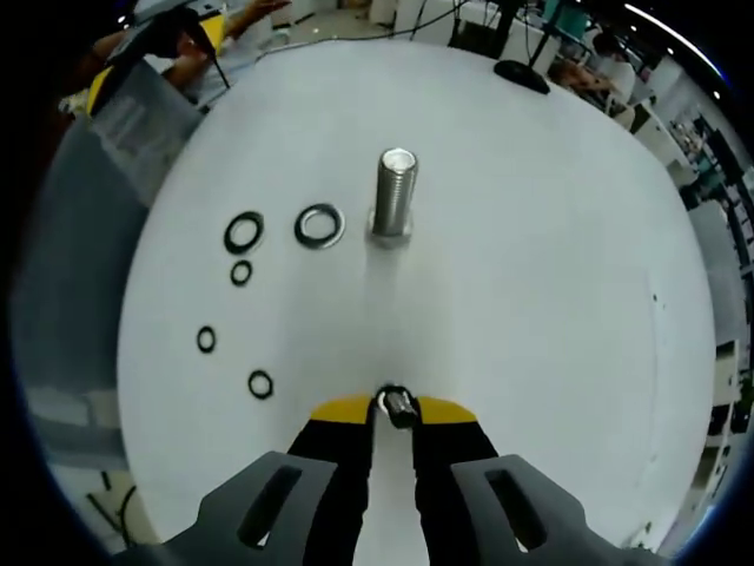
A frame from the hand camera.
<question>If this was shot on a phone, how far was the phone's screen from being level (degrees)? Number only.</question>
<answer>18</answer>
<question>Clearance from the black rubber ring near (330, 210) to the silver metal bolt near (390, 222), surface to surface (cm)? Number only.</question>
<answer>1.9</answer>
